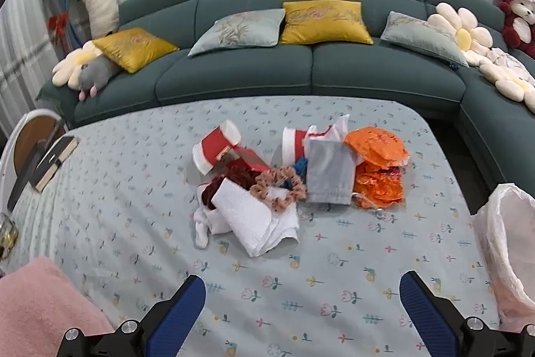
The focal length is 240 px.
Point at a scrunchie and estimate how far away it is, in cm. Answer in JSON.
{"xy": [274, 177], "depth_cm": 34.3}
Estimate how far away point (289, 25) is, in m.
0.934
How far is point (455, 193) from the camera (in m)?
0.362
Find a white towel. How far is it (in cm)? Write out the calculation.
Pixel: (259, 228)
Opposite edges: (217, 209), (297, 239)
Apparent size = sqrt((297 - 217)**2 + (239 - 209)**2) = 85 px
True size ~ 11.2 cm
Distance from the camera = focal length * true size / apparent size = 240 * 11.2 / 85 = 31.6 cm
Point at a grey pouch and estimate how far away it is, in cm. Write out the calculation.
Pixel: (331, 168)
Opposite edges: (307, 170), (354, 173)
Apparent size = sqrt((354 - 307)**2 + (173 - 170)**2) = 47 px
True size ~ 7.0 cm
Distance from the camera = focal length * true size / apparent size = 240 * 7.0 / 47 = 35.7 cm
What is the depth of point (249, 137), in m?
0.455
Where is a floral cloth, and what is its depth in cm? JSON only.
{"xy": [314, 311], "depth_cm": 26.2}
